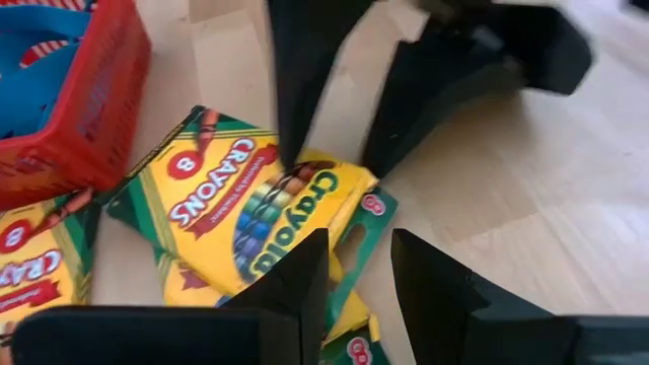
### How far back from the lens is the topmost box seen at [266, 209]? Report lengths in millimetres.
126 mm

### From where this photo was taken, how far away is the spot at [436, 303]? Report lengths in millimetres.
73 mm

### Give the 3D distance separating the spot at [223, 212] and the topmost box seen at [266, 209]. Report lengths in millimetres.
18 mm

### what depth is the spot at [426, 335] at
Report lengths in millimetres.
78 mm

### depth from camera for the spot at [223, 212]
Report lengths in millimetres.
128 mm

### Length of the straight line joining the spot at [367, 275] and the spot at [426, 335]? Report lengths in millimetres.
55 mm

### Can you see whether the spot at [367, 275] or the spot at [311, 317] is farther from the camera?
the spot at [367, 275]

